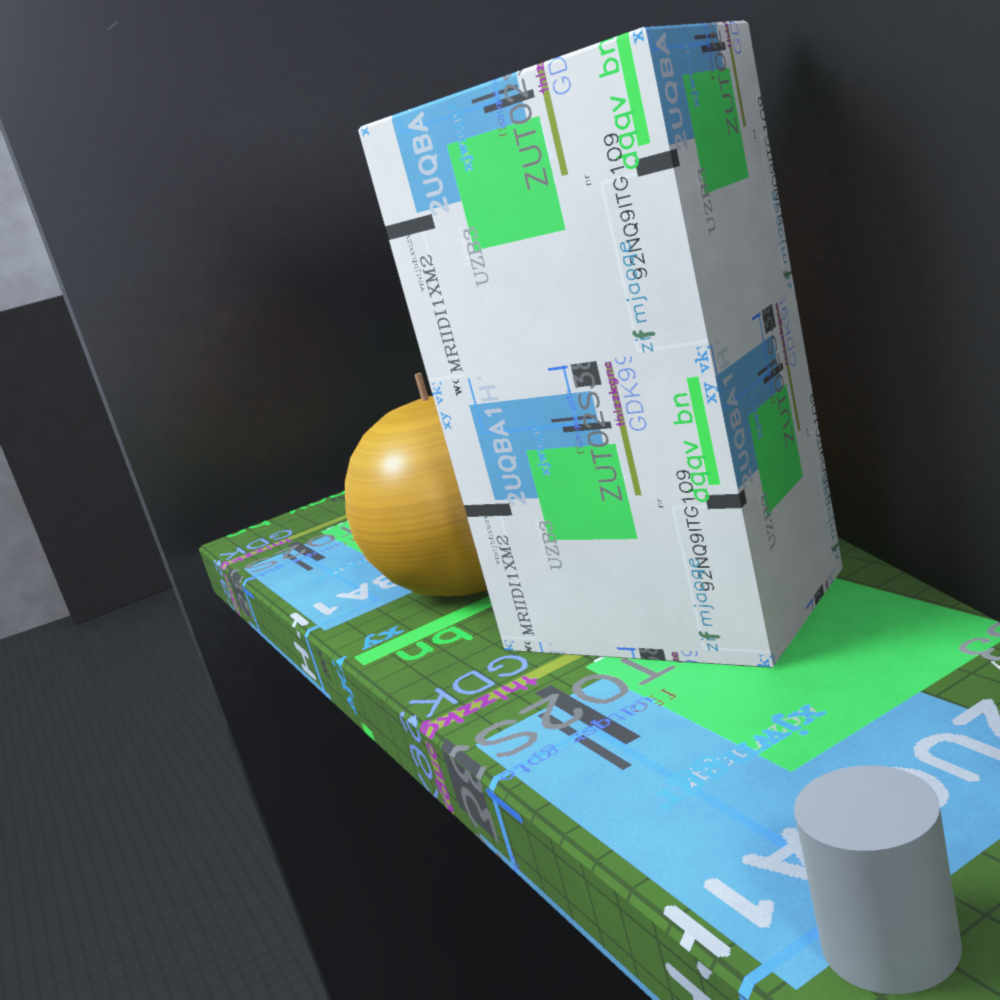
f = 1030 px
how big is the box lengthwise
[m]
0.166
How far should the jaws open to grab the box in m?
0.111
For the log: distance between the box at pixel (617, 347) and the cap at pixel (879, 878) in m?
0.150
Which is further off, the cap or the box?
box
